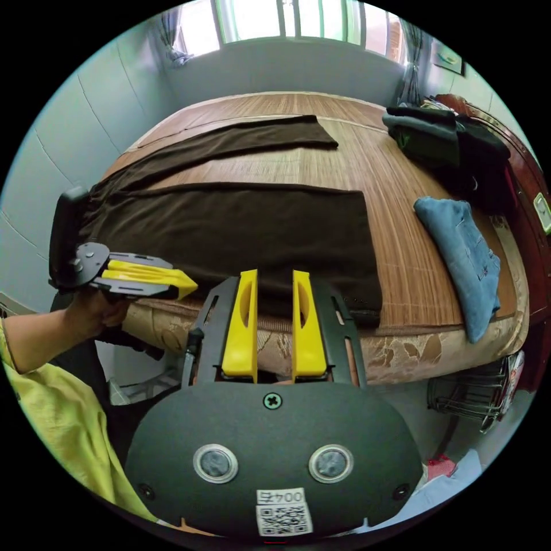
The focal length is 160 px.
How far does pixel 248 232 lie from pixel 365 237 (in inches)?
9.15

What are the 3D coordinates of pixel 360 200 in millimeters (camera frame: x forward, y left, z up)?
(317, -204, 179)

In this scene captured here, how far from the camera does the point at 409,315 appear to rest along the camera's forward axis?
0.728 ft

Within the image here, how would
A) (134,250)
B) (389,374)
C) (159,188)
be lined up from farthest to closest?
1. (159,188)
2. (134,250)
3. (389,374)

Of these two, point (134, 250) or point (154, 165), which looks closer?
point (134, 250)

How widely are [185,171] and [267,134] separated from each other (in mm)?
319

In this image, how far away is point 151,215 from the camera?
0.337 metres

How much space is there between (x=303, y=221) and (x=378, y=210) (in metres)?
0.191

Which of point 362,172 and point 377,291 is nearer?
point 377,291

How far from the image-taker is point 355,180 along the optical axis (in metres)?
0.346

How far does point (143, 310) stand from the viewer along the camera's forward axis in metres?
0.265

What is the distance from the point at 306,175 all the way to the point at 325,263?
0.251 m

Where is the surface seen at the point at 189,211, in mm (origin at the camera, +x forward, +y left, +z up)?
(328, 197, 155)

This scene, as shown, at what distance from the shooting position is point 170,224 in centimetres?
32.0

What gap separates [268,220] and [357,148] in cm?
46.6

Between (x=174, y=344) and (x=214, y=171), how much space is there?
0.453m

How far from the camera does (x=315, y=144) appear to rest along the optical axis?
0.417 metres

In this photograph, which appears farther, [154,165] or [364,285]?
[154,165]

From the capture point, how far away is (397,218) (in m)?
0.300

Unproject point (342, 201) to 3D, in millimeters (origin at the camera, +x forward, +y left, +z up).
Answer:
(318, -158, 170)

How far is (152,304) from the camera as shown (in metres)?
0.263

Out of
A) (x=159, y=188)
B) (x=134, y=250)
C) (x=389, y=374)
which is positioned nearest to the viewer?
(x=389, y=374)

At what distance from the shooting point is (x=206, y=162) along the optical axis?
0.412m
